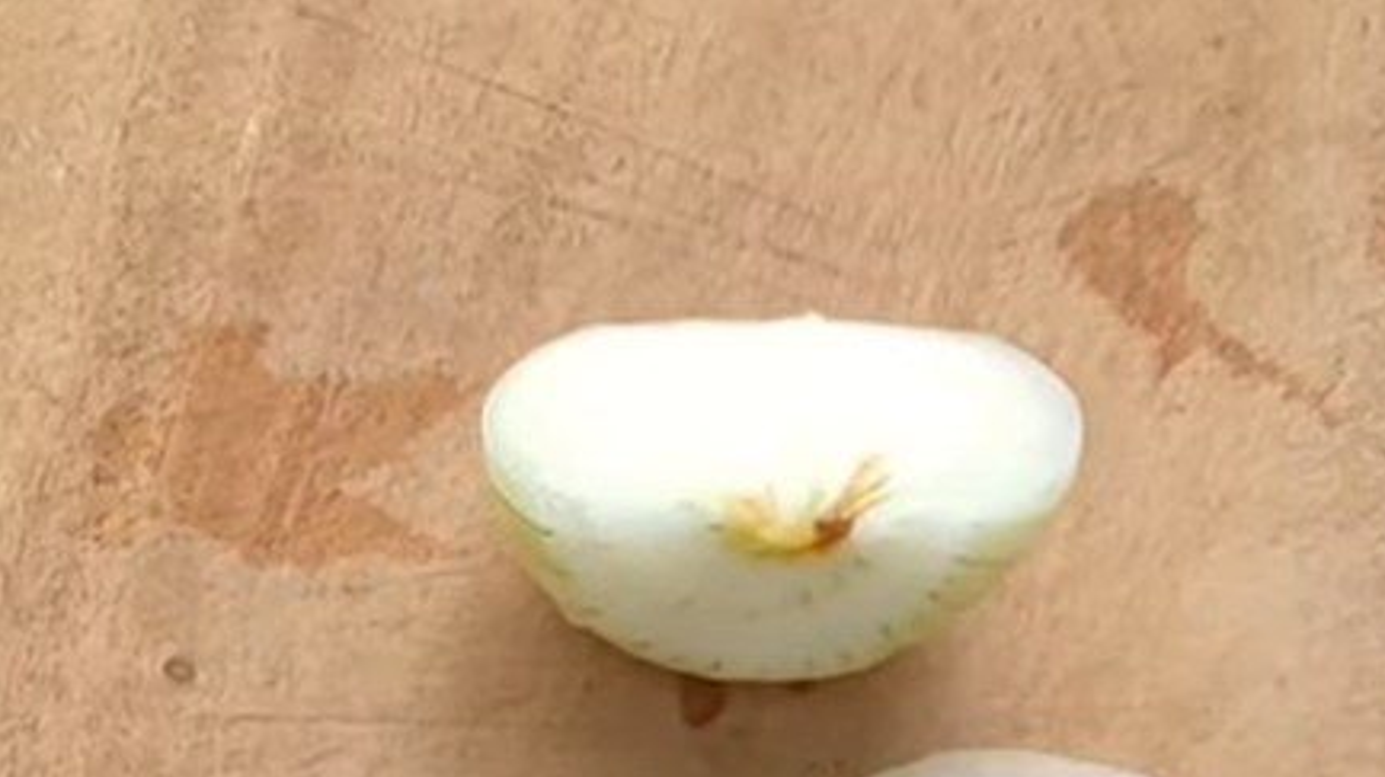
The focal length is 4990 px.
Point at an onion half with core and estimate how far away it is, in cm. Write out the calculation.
Position in the image: (775, 484)
Opposite edges: (494, 490), (1076, 465)
Size in pixels = sqrt((1076 - 494)^2 + (490 - 465)^2) = 583 px
True size ≈ 8.0 cm
Depth = focal length * true size / size in pixels = 4990 * 8.0 / 583 = 68.5 cm
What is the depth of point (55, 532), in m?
0.696
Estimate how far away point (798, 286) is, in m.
0.723
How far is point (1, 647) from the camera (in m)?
0.690
